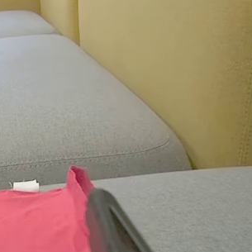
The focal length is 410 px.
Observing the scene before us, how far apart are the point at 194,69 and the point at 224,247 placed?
372 mm

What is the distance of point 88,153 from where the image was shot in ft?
1.86

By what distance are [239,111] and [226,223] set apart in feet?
0.86

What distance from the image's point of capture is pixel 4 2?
2.61 meters

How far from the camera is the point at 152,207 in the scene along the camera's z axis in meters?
0.36

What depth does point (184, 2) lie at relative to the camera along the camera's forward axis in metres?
0.68

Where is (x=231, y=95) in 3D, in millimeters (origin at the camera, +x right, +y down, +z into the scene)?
(126, -36, 583)

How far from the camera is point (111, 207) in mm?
103

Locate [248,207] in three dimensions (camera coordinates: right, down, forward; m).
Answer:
(0.097, 0.068, 0.375)

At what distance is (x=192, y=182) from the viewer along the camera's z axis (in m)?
0.43

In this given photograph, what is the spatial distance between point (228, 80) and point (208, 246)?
1.027ft

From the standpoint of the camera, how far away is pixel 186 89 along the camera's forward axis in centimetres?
67.1

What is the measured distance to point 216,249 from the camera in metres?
0.31

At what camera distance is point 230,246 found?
0.31 m

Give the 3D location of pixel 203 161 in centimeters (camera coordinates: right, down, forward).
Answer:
(10.5, 5.2, 63.7)
